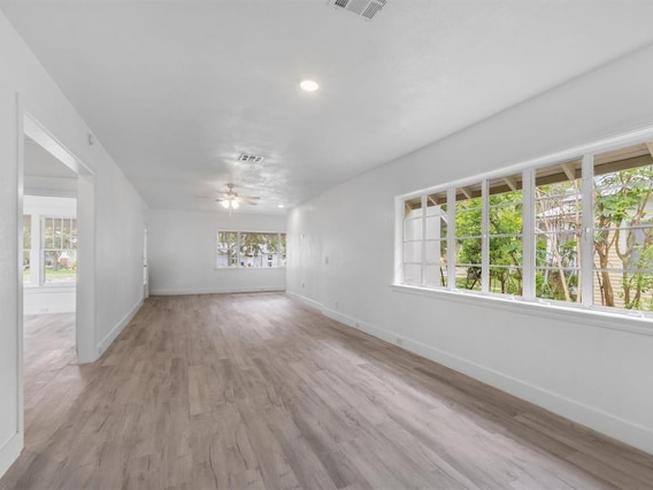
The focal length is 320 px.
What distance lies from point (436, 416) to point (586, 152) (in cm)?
246

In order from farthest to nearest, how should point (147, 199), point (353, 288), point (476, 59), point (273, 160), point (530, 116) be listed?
point (147, 199) → point (353, 288) → point (273, 160) → point (530, 116) → point (476, 59)

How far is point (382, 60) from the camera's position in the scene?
2.32 m

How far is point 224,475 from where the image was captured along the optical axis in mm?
1870

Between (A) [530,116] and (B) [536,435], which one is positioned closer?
(B) [536,435]

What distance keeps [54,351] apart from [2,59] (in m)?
3.78

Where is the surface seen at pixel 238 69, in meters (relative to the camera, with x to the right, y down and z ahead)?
(-0.67, -1.33, 2.44)

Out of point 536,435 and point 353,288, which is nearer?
point 536,435

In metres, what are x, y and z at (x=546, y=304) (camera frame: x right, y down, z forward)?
(1.96, 0.53, 2.84)

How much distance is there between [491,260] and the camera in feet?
11.2

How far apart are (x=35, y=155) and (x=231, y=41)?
4254 mm

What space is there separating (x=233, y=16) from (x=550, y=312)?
3.19m

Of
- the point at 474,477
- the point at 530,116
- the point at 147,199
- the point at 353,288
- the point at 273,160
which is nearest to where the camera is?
the point at 474,477

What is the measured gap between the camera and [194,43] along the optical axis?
2.13 metres

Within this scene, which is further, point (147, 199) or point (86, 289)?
point (147, 199)

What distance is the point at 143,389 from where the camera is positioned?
3066 millimetres

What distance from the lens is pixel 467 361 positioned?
135 inches

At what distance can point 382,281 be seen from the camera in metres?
4.96

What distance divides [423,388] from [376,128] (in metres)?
2.74

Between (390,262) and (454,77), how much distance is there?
2764 mm

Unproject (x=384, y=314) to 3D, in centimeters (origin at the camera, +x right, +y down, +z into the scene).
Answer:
(88, 106, 486)

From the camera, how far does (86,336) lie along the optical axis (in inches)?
148

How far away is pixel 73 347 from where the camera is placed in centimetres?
437
